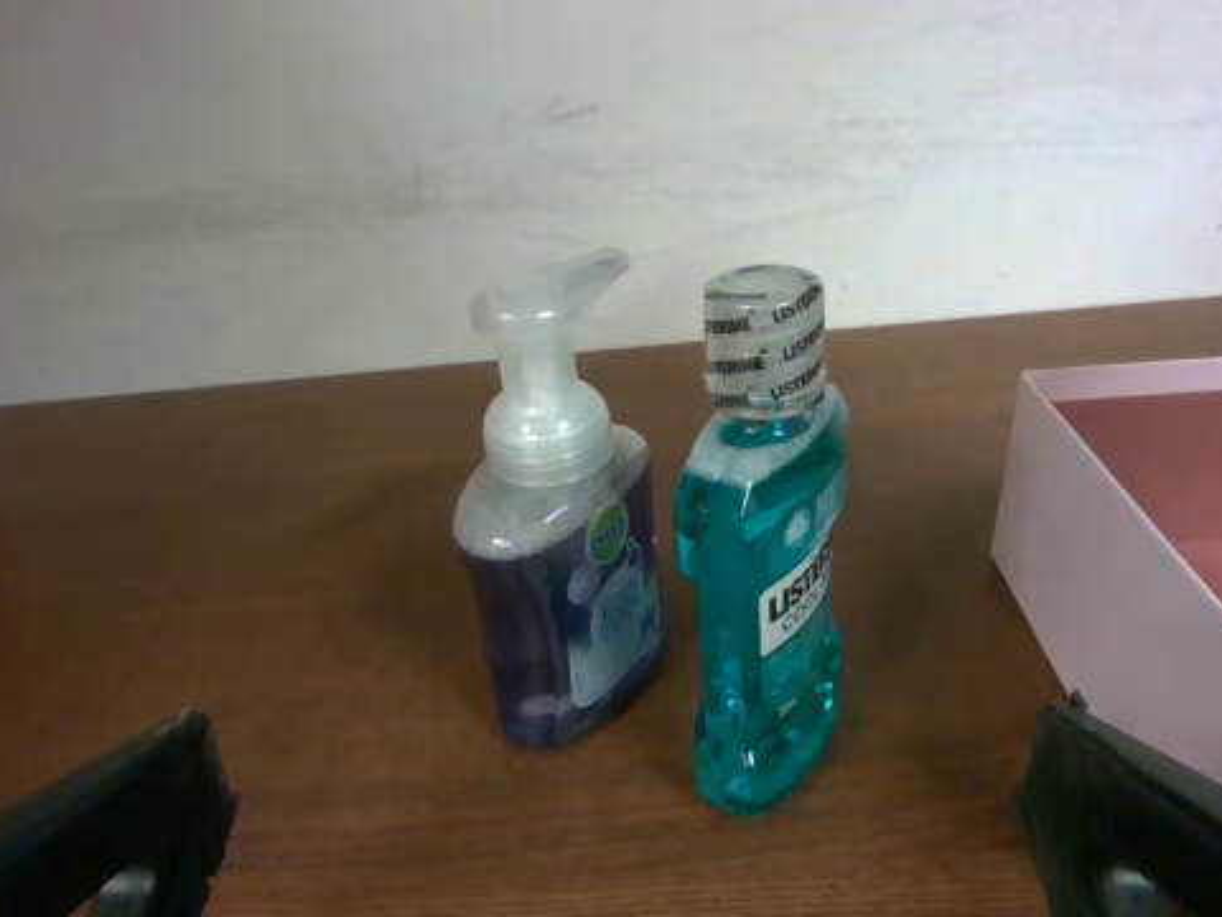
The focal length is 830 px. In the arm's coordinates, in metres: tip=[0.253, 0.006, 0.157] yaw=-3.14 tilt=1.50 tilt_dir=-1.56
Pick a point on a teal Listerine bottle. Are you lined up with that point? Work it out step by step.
Teal Listerine bottle: at (762, 485)
Where the gripper would land if lowered straight down: below the image
Offset right in the image ~ 0.030 m
Offset up in the image ~ 0.113 m
Image right, in the arm's axes = (cos(yaw), sin(yaw)) = (cos(-3.14), sin(-3.14)) = (-1.000, -0.002)
Image up, in the arm's axes = (-sin(yaw), cos(yaw)) = (0.002, -1.000)
Move = offset right * image right + offset up * image up = 0.030 * (-1.000, -0.002) + 0.113 * (0.002, -1.000) = (-0.030, -0.113) m
New position = tip + move = (0.253, 0.006) + (-0.030, -0.113) = (0.223, -0.107) m
Distance to move = sqrt((-0.030)**2 + (-0.113)**2) = 0.117 m
Lined up (within 0.02 m)? 0.117 >= 0.02, so no
